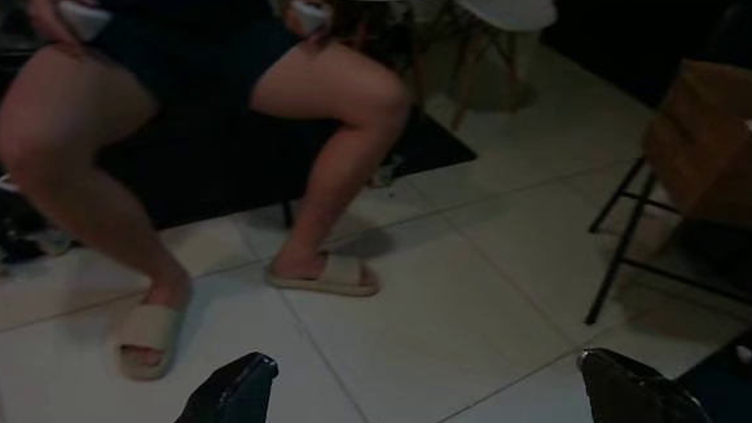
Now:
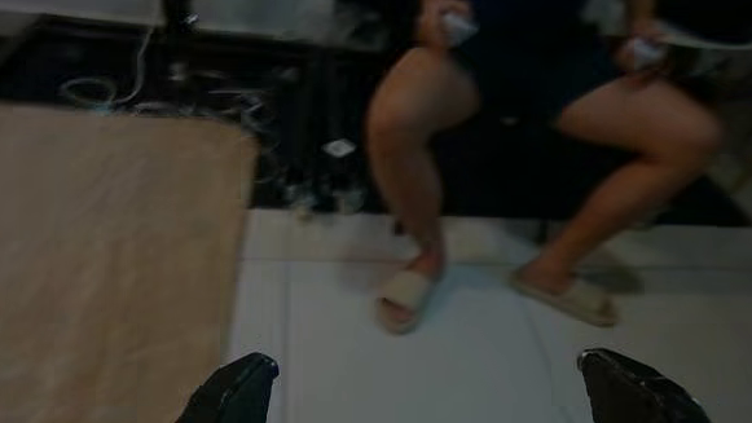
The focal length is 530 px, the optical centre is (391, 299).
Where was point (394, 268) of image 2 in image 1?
[130, 303]
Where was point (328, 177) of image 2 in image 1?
[10, 221]
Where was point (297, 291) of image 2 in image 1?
[9, 370]
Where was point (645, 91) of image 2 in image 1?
[323, 57]
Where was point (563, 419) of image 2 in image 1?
[350, 403]
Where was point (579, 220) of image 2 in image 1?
[307, 200]
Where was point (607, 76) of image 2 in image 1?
[283, 49]
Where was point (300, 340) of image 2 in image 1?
out of view
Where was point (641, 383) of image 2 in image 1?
on the gripper
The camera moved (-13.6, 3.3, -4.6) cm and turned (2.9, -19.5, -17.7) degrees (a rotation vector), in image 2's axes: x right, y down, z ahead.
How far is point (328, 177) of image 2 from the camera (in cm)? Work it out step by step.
In image 1: (10, 221)
Lens distortion: small
With the camera's turn undone = (10, 221) rotated by (-2.9, 19.5, 17.7) degrees = (266, 188)
Disparity in x = 266 − 328 = -62 px
Pixels from centre = 266 − 391 = -125 px
Depth = (focal length × move right − pixels from centre × move ahead) / disparity = (530 × (-13.6) − (-125) × (-4.6)) / (-62) = (-7208 − 575) / (-62) = -7783 / (-62) = 125.5 cm
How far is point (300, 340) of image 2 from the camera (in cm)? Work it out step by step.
In image 1: out of view, so can't triangulate
Estimated depth ≈ 100.8 cm
